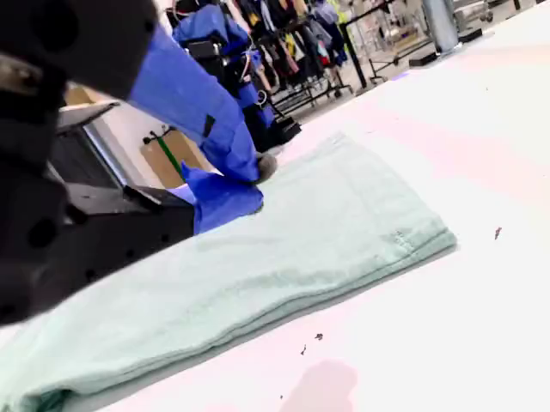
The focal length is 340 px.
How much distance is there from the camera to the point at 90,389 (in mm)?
301

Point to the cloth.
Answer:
[259, 258]
